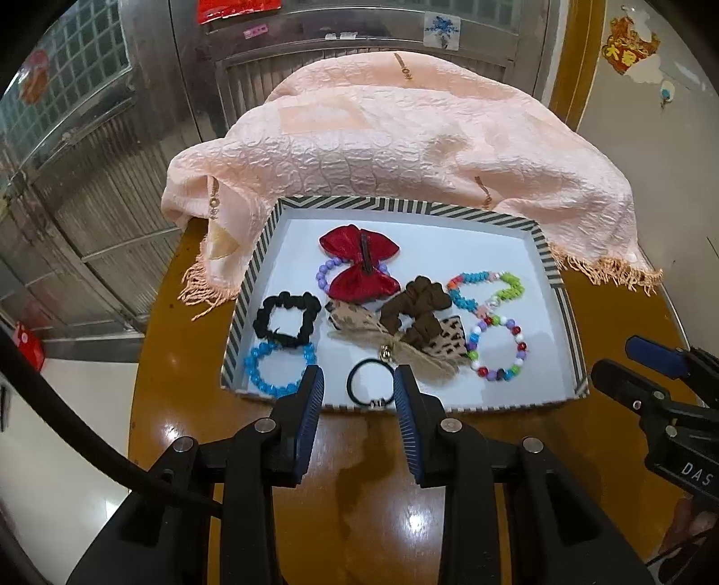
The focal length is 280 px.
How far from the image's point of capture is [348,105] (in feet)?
0.982

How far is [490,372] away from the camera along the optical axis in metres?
0.227

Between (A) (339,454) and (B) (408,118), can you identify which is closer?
(A) (339,454)

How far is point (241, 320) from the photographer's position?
9.22 inches

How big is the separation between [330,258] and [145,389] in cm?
25.6

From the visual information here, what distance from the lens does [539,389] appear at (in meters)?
0.220

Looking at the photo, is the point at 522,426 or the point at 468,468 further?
the point at 522,426

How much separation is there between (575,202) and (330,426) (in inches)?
15.36

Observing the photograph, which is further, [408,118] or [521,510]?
[408,118]

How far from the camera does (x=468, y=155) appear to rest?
303 mm

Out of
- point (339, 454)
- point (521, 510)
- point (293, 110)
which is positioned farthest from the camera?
point (293, 110)

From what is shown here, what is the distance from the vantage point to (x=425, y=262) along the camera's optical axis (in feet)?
0.978

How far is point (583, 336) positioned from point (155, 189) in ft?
3.083

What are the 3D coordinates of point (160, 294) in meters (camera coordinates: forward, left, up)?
(0.285, 0.256, 0.010)

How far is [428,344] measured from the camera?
0.236m

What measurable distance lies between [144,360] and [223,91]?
1.726ft

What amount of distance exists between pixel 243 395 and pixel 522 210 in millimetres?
403

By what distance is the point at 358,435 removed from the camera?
0.685 ft

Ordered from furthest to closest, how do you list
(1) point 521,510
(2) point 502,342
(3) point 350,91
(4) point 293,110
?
(3) point 350,91
(4) point 293,110
(2) point 502,342
(1) point 521,510

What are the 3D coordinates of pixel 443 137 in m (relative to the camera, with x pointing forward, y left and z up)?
(0.288, -0.104, 0.205)

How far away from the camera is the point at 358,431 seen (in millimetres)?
211

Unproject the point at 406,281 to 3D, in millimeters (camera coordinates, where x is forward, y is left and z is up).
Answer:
(284, -48, 22)

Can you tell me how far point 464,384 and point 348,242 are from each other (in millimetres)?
182
